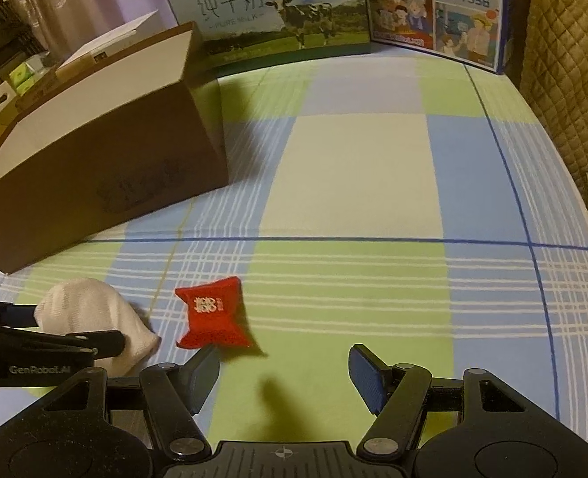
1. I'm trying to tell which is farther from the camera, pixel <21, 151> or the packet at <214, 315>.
pixel <21, 151>
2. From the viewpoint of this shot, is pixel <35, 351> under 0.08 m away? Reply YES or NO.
NO
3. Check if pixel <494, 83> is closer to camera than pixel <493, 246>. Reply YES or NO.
NO
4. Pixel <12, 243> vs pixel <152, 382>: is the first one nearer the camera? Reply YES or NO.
NO
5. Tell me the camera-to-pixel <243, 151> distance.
about 0.341 m
